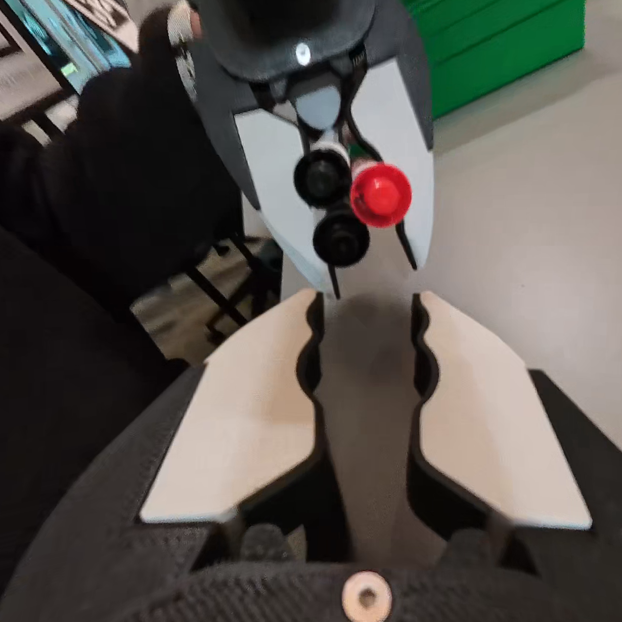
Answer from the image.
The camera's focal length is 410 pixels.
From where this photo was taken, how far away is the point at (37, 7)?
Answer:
The camera is 434.1 centimeters from the point at (37, 7).
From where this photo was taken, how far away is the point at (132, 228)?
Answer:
The camera is 31.4 centimeters from the point at (132, 228).
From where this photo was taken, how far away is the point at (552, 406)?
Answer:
The camera is 7.8 centimeters from the point at (552, 406).
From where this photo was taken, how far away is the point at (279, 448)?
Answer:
The camera is 7.6 centimeters from the point at (279, 448).
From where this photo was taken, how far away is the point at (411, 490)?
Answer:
The camera is 7.5 centimeters from the point at (411, 490).
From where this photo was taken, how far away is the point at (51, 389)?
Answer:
The camera is 26.3 centimeters from the point at (51, 389).
